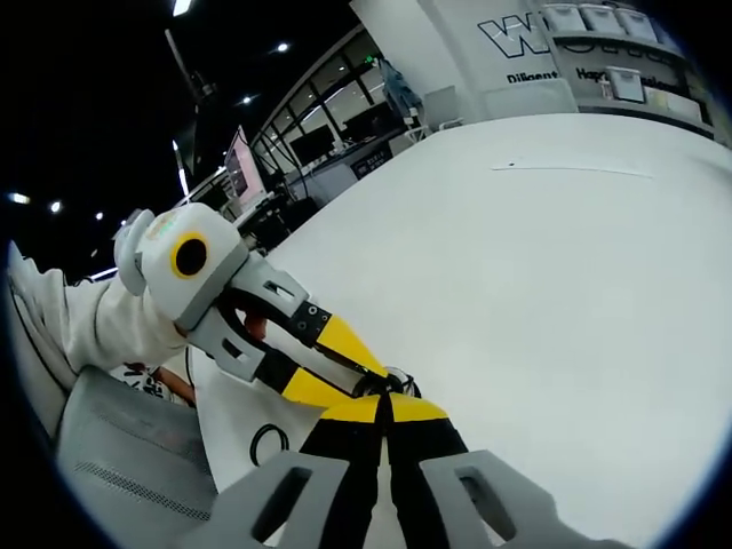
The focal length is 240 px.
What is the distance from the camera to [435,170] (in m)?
0.46

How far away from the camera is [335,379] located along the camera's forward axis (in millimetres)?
181

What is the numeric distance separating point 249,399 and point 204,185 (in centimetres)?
596.5

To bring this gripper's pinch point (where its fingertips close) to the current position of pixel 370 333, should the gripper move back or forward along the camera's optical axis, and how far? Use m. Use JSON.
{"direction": "forward", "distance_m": 0.078}

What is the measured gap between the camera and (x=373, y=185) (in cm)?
57.9

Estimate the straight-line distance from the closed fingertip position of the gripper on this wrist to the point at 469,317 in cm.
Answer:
8.4

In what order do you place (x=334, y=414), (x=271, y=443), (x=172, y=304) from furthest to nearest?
1. (x=271, y=443)
2. (x=172, y=304)
3. (x=334, y=414)

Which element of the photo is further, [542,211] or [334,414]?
[542,211]

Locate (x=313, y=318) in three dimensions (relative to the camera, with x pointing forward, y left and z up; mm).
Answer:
(144, 39, -23)

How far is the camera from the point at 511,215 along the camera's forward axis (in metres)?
0.23

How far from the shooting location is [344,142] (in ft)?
7.86

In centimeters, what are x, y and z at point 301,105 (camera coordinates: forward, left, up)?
(362.8, 146.9, 339.9)

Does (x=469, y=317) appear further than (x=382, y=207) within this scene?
No

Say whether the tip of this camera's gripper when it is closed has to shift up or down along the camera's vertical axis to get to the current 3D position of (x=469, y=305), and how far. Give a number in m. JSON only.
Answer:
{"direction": "up", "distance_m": 0.043}

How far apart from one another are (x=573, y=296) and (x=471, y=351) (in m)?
0.09

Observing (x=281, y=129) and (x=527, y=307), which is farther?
(x=281, y=129)

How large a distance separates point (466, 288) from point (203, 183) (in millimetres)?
6073

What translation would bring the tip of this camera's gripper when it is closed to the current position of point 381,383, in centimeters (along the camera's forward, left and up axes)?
(1.1, 0.1, 0.0)

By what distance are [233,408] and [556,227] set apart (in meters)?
0.38

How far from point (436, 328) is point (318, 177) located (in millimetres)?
2366

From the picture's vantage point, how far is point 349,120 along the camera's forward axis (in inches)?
113.98

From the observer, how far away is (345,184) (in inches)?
82.76

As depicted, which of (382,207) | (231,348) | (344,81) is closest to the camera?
(231,348)

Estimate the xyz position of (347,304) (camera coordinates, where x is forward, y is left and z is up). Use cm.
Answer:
(25.0, 3.1, -2.5)

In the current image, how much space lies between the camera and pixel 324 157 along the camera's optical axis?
2.45 m

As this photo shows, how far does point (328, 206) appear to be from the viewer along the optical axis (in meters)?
0.63

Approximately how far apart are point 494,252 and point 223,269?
221 millimetres
